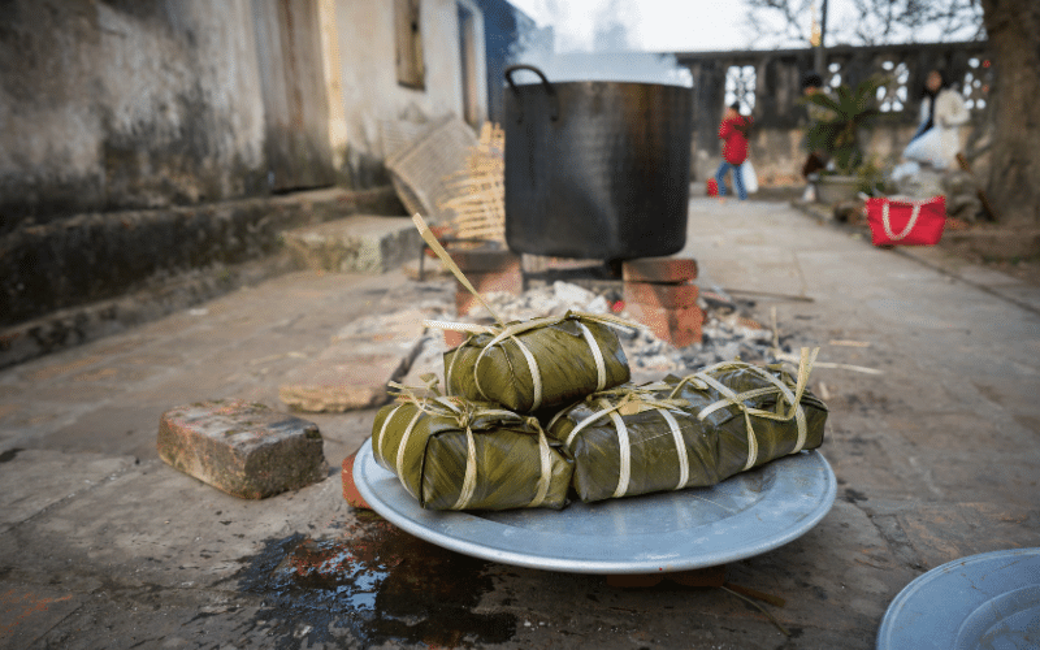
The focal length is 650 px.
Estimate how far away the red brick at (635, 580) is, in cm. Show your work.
Edge pixels: (606, 582), (662, 580)
Real span ≈ 12.9 cm
Apparent span = √((662 − 606)² + (582 − 580)²) = 56 px
Distance = focal length × real span / apparent span = 650 × 12.9 / 56 = 149.7 cm
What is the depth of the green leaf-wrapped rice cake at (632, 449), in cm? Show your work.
Edge pixels: (563, 451), (707, 430)
Real span ≈ 33.3 cm
Apparent span = √((707 − 563)² + (451 − 430)²) = 146 px
Distance = focal length × real span / apparent span = 650 × 33.3 / 146 = 148.3 cm
